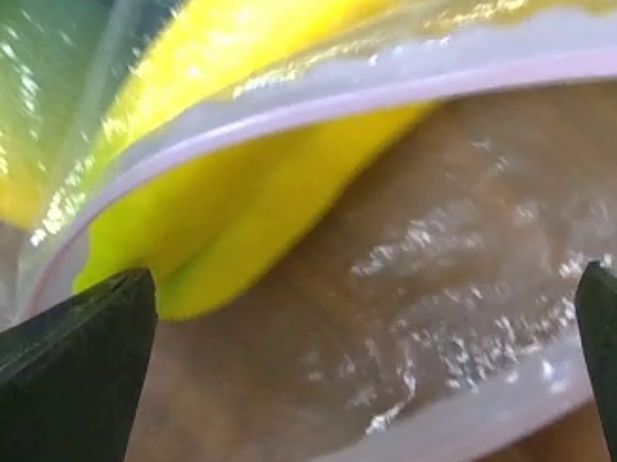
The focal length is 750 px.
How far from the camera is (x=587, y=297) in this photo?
0.464 ft

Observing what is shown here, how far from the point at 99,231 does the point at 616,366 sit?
0.329 feet

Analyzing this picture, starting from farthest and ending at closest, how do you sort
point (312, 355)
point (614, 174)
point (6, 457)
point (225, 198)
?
point (312, 355)
point (614, 174)
point (225, 198)
point (6, 457)

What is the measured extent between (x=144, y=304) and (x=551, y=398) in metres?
0.11

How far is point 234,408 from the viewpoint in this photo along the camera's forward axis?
8.50 inches

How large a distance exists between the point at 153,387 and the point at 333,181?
88mm

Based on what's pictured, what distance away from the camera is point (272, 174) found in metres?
0.17

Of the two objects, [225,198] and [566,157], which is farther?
[566,157]

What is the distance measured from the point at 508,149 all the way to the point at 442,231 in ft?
0.09

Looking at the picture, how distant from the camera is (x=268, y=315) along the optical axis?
0.21m

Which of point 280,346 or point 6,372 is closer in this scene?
point 6,372

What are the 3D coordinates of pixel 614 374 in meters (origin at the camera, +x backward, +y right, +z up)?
(-0.126, 0.053, -0.025)

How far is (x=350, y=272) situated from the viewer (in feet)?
0.69

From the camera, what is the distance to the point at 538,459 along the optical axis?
0.19 m

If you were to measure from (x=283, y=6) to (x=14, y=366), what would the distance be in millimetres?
83

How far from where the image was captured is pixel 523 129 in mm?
198

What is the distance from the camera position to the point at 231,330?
0.22 metres

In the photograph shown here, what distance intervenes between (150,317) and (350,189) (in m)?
0.08

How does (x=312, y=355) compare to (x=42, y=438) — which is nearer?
(x=42, y=438)

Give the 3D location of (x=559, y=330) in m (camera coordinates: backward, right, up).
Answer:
(-0.191, 0.066, -0.026)

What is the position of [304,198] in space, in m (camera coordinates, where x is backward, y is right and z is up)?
(-0.179, -0.001, 0.008)

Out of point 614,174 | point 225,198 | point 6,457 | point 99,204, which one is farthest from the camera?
point 614,174

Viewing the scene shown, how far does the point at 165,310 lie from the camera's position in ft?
0.62
